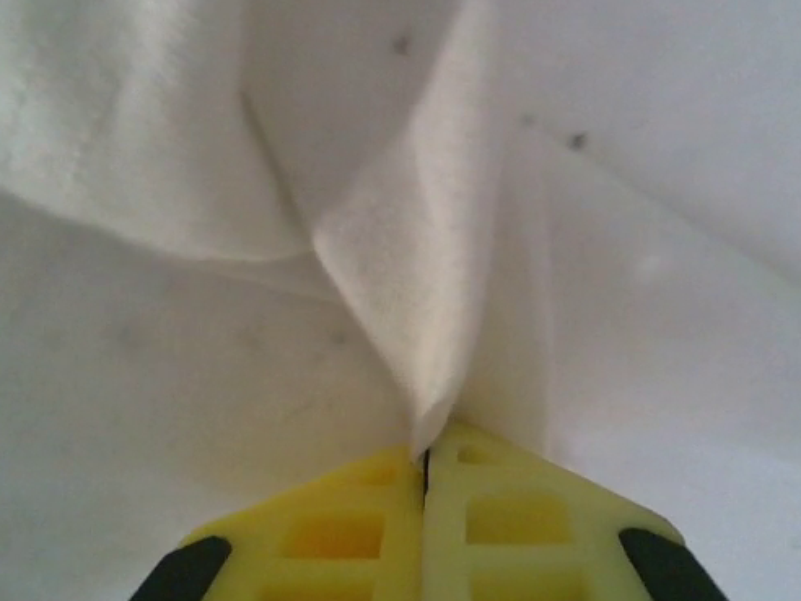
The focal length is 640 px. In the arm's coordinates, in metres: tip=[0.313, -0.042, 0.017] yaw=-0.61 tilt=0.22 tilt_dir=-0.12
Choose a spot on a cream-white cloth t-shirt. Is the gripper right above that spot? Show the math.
Cream-white cloth t-shirt: pixel (425, 320)
Where the gripper would land: (417, 432)
Gap right in the image: about 0.001 m
Gap up in the image: about 0.021 m
Image right, in the arm's axes = (cos(yaw), sin(yaw)) = (cos(-0.61), sin(-0.61)) = (0.820, -0.573)
Image up, in the arm's axes = (-sin(yaw), cos(yaw)) = (0.573, 0.820)
Move = gap right * image right + gap up * image up = 0.001 * (0.820, -0.573) + 0.021 * (0.573, 0.820) = (0.013, 0.017) m
Target = tip + move = (0.313, -0.042) + (0.013, 0.017) = (0.326, -0.025) m
Length of the move = sqrt(0.013^2 + 0.017^2) = 0.021 m
Lined up (within 0.02 m)? 0.021 >= 0.02, so no
